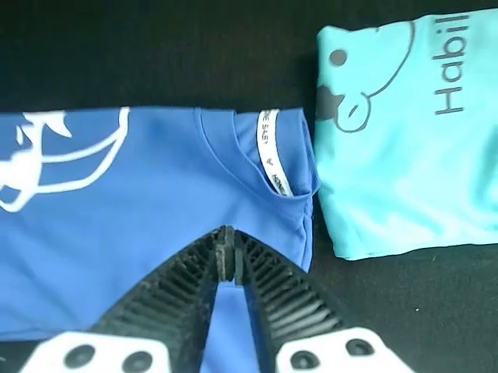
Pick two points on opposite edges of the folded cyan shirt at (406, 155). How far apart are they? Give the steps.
Actual size ≈ 14.0 cm
Opposite edges: (406, 21), (406, 252)
Size in the image = 252 − 21 = 231 px
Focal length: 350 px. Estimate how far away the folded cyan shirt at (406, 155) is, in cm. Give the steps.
Distance = focal length × actual size ÷ size in the image = 350 × 14.0 ÷ 231 = 21.2 cm
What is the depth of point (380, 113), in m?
0.217
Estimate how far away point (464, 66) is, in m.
0.216
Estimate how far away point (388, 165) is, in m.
0.219
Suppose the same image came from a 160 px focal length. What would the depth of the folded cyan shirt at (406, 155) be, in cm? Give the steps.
Distance = focal length × actual size ÷ size in the image = 160 × 14.0 ÷ 231 = 9.7 cm
